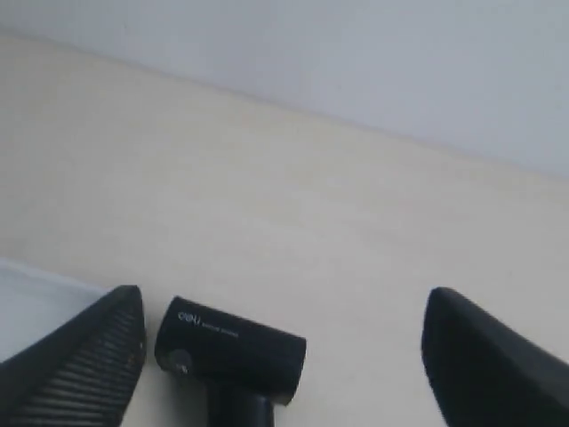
[request] Which horizontal and vertical shift centers the end effector on the black barcode scanner at pixel (231, 351)? A rough figure will do.
[reply] 3 cm left and 11 cm down.
[request] How far away along the pointing direction is the black barcode scanner at pixel (231, 351) from the gripper fingertips? A rough figure will do.
[reply] 12 cm.
